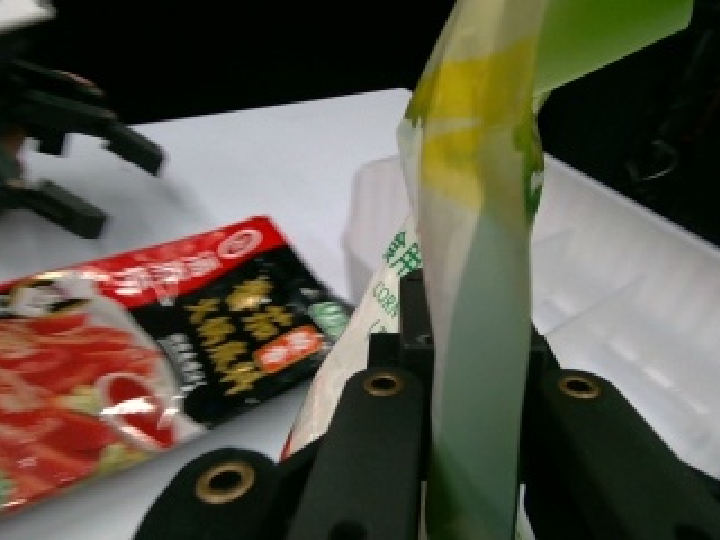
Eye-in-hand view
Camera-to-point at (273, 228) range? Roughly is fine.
The point at (273, 228) appears at a camera distance of 334 millimetres.

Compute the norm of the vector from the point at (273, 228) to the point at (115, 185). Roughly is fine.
A string stretched from the point at (273, 228) to the point at (115, 185) would measure 182 millimetres.

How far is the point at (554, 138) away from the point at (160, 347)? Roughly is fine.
The Euclidean distance from the point at (554, 138) to the point at (160, 347) measures 1426 millimetres.

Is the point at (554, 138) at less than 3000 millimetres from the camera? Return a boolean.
True

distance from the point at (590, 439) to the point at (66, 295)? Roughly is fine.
The estimated distance from the point at (66, 295) to the point at (590, 439) is 295 millimetres.

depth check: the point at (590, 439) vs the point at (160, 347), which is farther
Looking at the point at (590, 439) and the point at (160, 347), the one further back is the point at (160, 347).

